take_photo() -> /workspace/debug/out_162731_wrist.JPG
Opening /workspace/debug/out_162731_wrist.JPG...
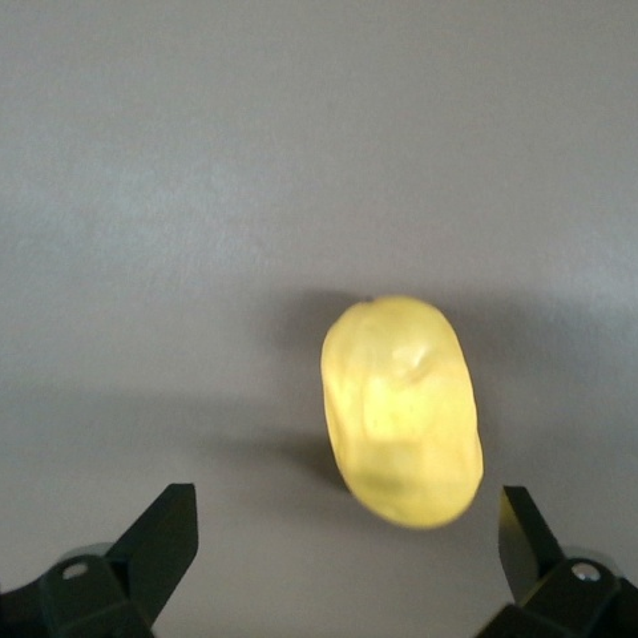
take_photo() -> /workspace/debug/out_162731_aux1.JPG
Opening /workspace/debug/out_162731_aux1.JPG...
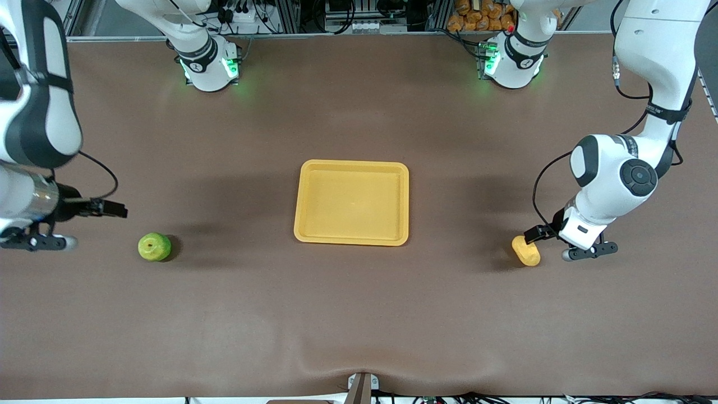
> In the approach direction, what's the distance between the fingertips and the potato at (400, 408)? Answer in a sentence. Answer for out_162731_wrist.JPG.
I'd say 0.008 meters.
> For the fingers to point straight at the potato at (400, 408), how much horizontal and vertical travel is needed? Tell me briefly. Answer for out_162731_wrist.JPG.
Roughly 0.017 meters right and 0.034 meters up.
